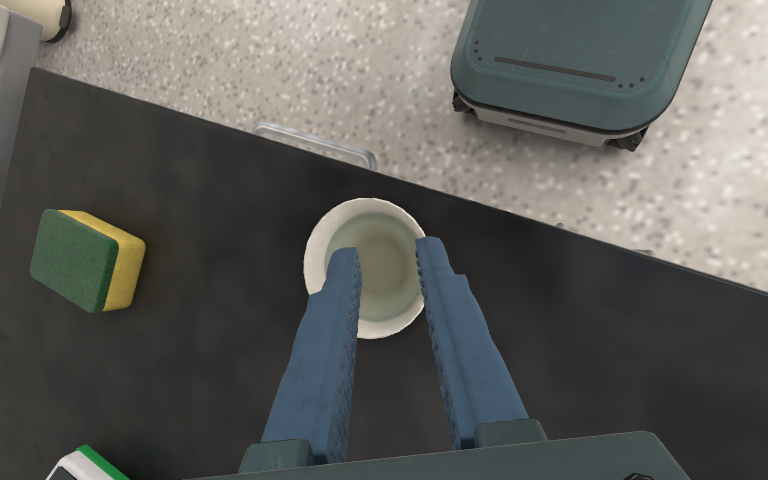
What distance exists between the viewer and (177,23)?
1510 millimetres

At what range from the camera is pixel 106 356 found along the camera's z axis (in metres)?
0.352

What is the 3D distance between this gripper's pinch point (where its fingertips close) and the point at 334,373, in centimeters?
8.0

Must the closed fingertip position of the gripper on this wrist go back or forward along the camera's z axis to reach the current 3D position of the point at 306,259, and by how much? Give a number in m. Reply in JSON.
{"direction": "forward", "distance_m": 0.072}

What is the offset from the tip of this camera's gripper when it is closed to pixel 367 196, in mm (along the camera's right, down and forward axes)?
(-13, -39, 95)

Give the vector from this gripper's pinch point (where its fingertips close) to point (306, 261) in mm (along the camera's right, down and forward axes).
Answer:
(-51, 5, 72)

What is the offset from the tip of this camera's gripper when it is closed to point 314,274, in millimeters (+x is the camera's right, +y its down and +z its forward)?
(-47, 14, 77)

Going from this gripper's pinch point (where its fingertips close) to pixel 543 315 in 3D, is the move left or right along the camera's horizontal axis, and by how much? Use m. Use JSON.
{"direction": "right", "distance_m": 0.092}

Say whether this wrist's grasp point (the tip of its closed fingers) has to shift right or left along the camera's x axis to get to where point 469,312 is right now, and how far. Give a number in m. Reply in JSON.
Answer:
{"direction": "right", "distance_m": 0.022}

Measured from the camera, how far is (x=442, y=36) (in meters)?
1.138

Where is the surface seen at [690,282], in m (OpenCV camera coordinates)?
(0.160, 0.022, 0.198)

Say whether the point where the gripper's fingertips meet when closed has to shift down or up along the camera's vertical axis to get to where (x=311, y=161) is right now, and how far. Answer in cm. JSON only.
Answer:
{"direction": "up", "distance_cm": 6.6}

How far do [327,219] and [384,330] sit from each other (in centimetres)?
7.6

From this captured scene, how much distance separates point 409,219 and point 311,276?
0.075 m

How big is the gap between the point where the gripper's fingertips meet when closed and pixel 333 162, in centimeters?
12.8

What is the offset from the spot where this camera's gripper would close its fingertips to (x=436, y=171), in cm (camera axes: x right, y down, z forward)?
(15.6, -21.4, 97.2)

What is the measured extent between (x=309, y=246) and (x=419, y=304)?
0.256ft

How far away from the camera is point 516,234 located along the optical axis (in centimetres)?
22.9

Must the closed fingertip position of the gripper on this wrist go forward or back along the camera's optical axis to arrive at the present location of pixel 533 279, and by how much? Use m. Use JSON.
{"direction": "forward", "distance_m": 0.057}

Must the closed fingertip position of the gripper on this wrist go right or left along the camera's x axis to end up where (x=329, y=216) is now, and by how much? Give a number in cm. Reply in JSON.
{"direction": "left", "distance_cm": 3.6}
